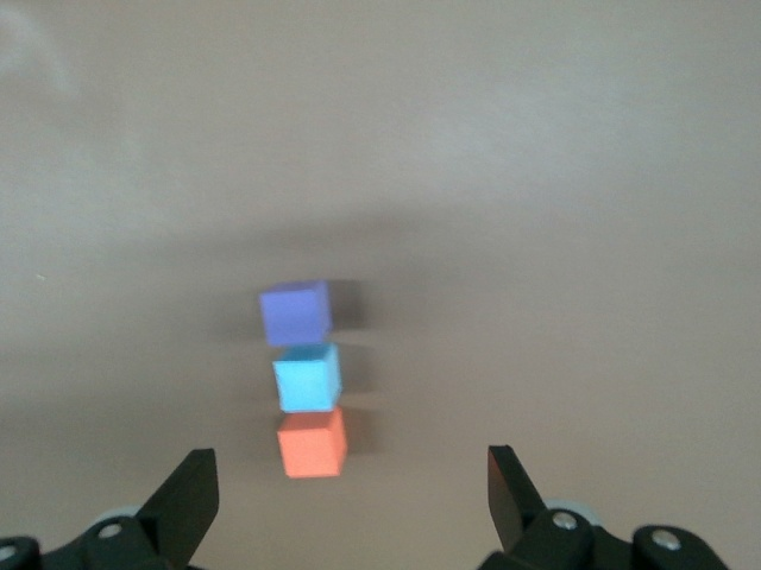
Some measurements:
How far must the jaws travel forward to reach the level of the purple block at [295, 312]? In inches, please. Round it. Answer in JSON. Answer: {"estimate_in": 13}
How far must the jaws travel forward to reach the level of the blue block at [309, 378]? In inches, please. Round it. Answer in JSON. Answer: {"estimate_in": 14}
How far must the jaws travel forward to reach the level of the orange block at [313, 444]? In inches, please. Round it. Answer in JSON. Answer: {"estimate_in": 14}
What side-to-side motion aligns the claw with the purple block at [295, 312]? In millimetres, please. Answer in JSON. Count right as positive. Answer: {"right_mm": -82}
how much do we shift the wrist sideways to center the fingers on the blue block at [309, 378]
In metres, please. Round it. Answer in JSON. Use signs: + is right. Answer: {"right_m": -0.07}
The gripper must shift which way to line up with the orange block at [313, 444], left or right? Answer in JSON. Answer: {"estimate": "left"}
